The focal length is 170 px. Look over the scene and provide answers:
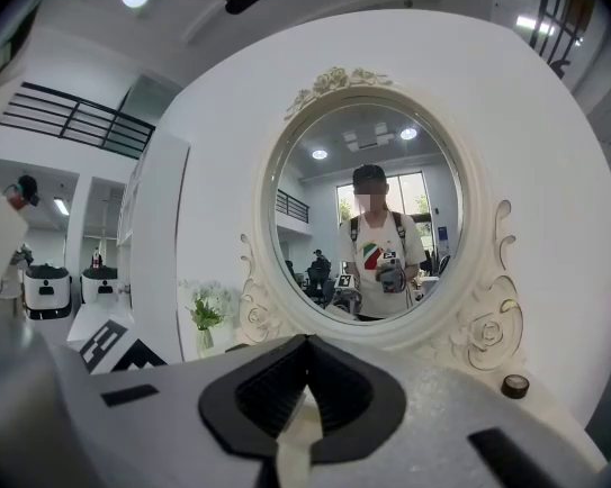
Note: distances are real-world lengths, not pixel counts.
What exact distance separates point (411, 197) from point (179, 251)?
1024mm

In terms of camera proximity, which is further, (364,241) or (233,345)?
(233,345)

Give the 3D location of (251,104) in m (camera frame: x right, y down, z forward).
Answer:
(-0.230, -0.602, 0.598)

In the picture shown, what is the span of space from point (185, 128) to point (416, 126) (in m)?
1.610

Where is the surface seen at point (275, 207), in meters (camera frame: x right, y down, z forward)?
(-0.085, -0.103, 0.469)

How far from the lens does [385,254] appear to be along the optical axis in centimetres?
32.2

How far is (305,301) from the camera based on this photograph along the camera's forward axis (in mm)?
390

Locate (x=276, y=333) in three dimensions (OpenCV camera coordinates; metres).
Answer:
(-0.075, 0.226, 0.393)

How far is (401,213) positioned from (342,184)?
0.148 meters

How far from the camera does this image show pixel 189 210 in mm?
763

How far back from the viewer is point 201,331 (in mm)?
432

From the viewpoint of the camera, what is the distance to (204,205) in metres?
0.668

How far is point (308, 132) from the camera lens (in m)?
0.445

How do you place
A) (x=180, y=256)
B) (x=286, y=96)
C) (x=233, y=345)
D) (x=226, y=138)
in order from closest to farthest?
1. (x=233, y=345)
2. (x=286, y=96)
3. (x=226, y=138)
4. (x=180, y=256)

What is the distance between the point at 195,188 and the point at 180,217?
20.6 cm

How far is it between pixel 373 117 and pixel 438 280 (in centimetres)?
41.1

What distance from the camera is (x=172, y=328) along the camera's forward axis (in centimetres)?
75.3

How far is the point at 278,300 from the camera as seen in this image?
38.7 centimetres

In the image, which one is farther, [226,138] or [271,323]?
[226,138]

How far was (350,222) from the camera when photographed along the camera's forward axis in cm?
36.9

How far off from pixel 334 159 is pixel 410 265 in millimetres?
307

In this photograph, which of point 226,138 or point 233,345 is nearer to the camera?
point 233,345

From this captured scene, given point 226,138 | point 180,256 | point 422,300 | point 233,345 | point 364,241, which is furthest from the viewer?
point 180,256
